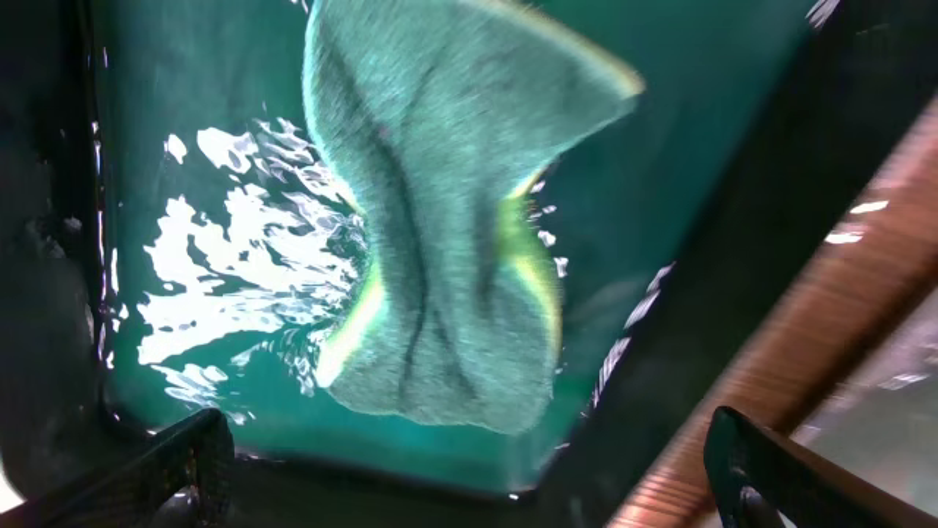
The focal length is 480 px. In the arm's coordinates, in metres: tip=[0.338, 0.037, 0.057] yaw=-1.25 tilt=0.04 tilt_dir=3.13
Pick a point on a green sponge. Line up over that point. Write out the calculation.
Green sponge: pixel (458, 88)
Going straight down, the gripper lands at: (467, 332)
Error right in the image ≈ -0.003 m
Error up in the image ≈ 0.061 m
Image right, in the arm's axes = (cos(yaw), sin(yaw)) = (cos(-1.25), sin(-1.25)) = (0.315, -0.949)
Image up, in the arm's axes = (-sin(yaw), cos(yaw)) = (0.949, 0.315)
Move = error right · image right + error up · image up = -0.003 · (0.315, -0.949) + 0.061 · (0.949, 0.315) = (0.057, 0.022) m
Goal = tip + move = (0.338, 0.037) + (0.057, 0.022) = (0.395, 0.059) m
Distance to move = √(0.057² + 0.022²) = 0.061 m
Already lined up (within 0.02 m)? 0.061 ≥ 0.02, so no
